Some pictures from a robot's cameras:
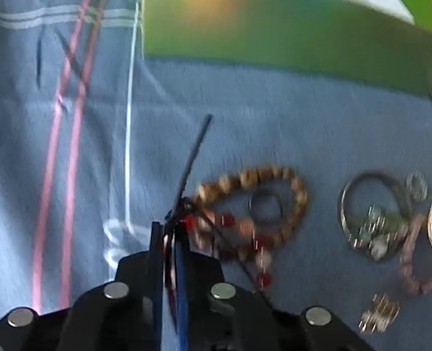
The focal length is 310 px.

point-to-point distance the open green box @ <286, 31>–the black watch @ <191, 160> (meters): 0.105
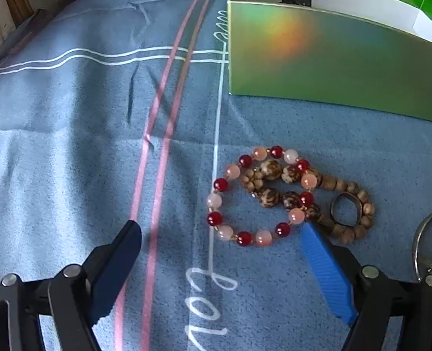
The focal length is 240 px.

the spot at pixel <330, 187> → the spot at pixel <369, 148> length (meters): 0.050
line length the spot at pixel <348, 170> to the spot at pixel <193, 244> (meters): 0.102
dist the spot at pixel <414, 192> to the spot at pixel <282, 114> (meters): 0.110
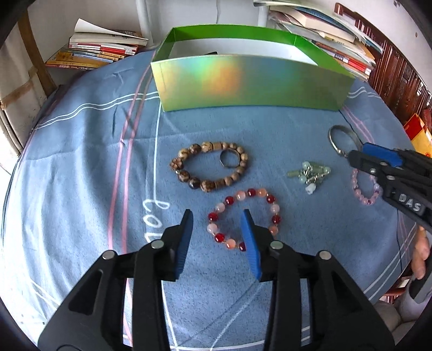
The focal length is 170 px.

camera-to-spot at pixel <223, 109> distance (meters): 0.200
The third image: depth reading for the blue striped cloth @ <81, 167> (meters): 0.156
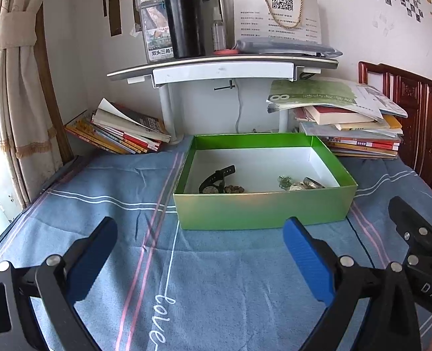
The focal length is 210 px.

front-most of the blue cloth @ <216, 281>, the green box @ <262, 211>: blue cloth
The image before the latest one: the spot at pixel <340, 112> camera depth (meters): 0.212
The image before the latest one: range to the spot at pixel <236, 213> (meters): 0.136
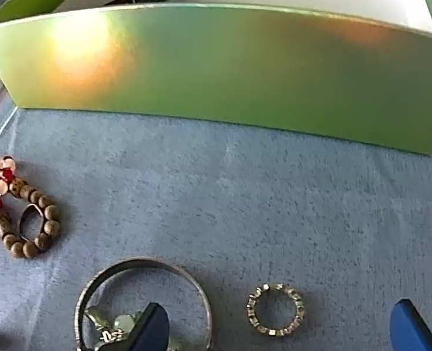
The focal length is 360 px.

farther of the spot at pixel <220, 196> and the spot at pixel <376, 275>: spot at pixel <220, 196>
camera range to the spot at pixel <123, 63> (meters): 0.176
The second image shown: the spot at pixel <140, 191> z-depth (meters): 0.136
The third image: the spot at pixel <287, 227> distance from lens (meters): 0.128
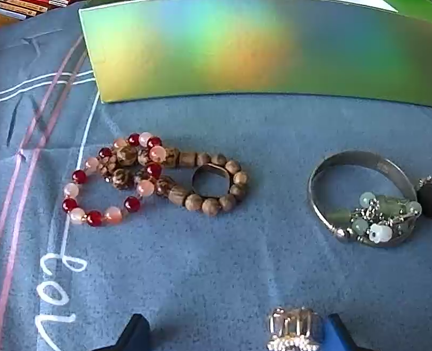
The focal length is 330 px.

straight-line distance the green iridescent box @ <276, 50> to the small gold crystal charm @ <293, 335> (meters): 0.162
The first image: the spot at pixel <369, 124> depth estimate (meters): 0.215
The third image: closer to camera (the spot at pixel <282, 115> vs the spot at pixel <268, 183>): spot at pixel <268, 183>
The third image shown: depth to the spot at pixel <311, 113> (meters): 0.202
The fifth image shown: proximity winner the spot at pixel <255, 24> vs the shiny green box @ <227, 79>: spot at pixel <255, 24>
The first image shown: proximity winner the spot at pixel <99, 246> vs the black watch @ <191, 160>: spot at pixel <99, 246>
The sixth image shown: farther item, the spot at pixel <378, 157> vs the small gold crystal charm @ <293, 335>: spot at pixel <378, 157>
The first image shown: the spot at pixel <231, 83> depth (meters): 0.203
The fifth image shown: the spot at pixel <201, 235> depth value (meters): 0.159
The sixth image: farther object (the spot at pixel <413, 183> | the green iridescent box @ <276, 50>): green iridescent box @ <276, 50>
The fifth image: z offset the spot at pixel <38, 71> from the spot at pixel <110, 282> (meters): 0.044
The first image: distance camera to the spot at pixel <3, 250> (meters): 0.127
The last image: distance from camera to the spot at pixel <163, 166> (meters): 0.173
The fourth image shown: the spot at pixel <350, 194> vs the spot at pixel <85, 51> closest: spot at pixel <350, 194>
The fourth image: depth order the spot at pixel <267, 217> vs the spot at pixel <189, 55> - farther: spot at pixel <189, 55>
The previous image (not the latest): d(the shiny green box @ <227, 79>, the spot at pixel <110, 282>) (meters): 0.107
